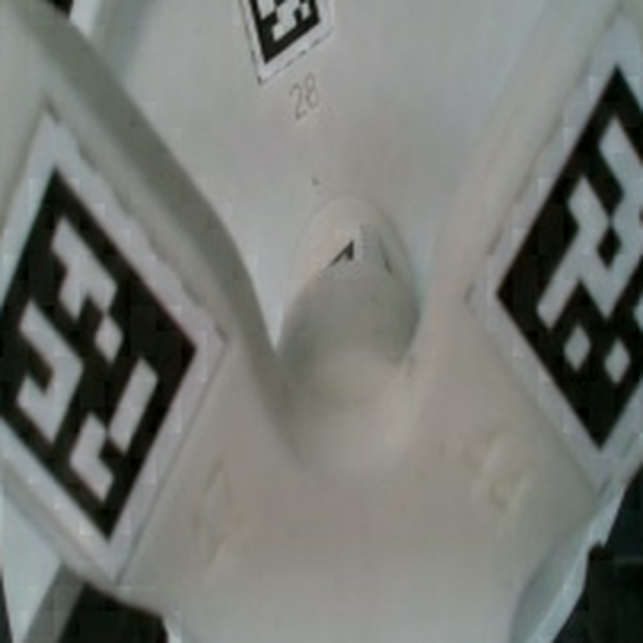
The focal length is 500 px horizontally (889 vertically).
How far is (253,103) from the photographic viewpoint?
17.2 centimetres

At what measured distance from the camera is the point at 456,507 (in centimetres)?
6.6

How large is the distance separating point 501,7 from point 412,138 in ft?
0.119

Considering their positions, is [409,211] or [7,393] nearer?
[7,393]

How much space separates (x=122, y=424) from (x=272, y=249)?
0.116 meters

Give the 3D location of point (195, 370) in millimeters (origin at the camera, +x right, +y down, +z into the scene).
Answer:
(-16, 3, 64)

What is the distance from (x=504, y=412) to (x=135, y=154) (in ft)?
0.162

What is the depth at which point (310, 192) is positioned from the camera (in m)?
0.176

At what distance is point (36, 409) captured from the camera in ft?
0.214

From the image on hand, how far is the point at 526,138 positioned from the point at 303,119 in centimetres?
12.1

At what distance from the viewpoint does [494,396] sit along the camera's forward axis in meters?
0.064

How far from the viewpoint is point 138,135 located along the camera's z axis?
0.063 m

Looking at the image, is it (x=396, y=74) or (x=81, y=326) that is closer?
(x=81, y=326)

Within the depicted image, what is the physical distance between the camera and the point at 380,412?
0.072 metres

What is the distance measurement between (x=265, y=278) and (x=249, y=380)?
118mm

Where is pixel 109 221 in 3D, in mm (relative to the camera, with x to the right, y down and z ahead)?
(-25, -7, 61)

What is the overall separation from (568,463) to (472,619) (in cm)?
1.8

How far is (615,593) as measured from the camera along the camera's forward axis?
7.3 cm

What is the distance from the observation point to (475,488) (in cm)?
6.6

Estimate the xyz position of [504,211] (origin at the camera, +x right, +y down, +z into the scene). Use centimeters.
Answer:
(2.2, -0.7, 5.9)
